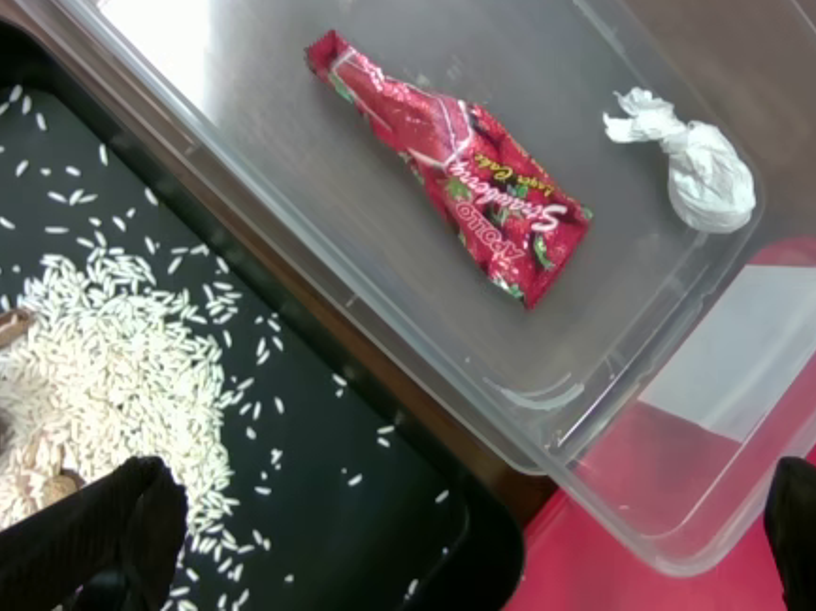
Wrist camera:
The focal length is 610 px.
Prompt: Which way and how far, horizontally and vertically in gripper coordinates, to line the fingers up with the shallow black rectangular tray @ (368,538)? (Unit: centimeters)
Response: left 4.3 cm and down 13.4 cm

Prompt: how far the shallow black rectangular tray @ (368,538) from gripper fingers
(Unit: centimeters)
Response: approximately 17.5 cm

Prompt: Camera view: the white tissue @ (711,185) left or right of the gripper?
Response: right

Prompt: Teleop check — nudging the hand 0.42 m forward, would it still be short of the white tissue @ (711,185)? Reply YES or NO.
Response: NO

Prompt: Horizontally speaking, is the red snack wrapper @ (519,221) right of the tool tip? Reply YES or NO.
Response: YES

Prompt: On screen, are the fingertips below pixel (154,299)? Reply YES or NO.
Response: YES

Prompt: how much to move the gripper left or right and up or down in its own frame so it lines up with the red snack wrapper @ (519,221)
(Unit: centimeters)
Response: right 1.9 cm and down 2.3 cm

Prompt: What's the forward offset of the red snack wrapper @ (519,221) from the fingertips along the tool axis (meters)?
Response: approximately 0.172 m

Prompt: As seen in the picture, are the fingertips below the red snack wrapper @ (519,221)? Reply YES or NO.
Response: YES

